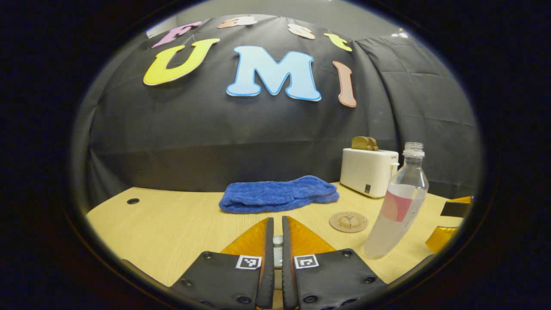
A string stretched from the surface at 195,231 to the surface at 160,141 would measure 395 mm.
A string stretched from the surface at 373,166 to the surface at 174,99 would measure 755 mm.
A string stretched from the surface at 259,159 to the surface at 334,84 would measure 533 mm.
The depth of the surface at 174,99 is 373 mm.
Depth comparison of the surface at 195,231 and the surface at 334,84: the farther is the surface at 334,84.
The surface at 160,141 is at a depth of 380 mm.
